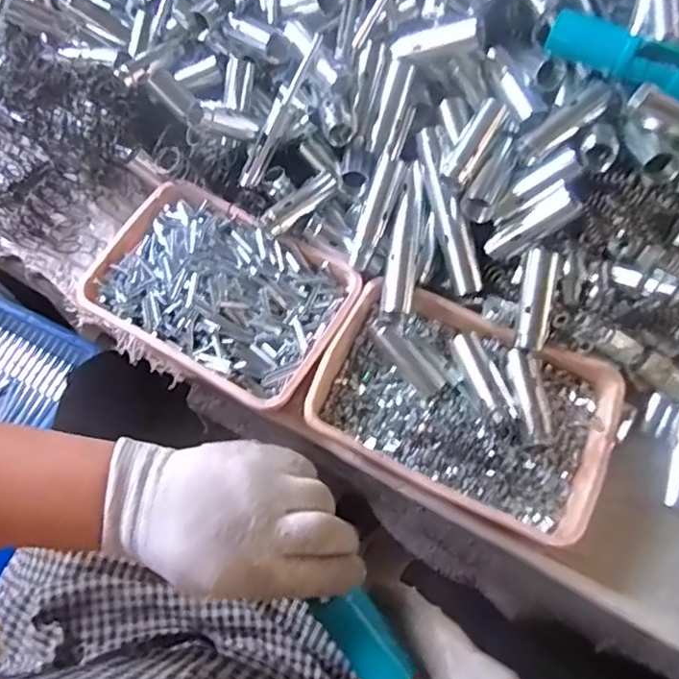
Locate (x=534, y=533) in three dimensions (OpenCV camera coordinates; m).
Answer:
(0.125, 0.126, 0.420)

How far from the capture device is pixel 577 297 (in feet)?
1.53

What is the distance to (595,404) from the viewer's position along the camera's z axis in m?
0.47

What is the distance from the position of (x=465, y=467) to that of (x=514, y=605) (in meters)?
0.11

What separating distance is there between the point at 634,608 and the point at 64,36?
2.096 feet

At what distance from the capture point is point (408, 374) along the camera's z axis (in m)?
0.47

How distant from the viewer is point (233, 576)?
0.985 feet

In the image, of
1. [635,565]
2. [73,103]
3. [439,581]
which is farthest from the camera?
[439,581]

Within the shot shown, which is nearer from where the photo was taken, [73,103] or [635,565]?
[635,565]

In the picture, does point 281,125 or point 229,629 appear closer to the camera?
point 281,125

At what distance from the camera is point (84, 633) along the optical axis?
0.52 m

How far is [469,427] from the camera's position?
461mm

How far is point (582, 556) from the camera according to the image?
449mm

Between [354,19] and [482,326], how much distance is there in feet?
0.85

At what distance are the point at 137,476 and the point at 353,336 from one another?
20.8cm

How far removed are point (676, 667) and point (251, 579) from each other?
0.31 m

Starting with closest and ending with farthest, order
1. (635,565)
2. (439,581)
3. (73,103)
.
(635,565)
(73,103)
(439,581)

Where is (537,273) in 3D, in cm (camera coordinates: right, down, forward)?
(13.9, -4.9, 44.9)

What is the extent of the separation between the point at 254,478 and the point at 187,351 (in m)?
0.18

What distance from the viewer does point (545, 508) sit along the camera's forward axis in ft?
1.46

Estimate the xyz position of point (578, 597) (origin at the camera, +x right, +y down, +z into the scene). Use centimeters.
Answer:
(16.1, 17.6, 44.4)

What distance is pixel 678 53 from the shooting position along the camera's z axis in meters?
0.41
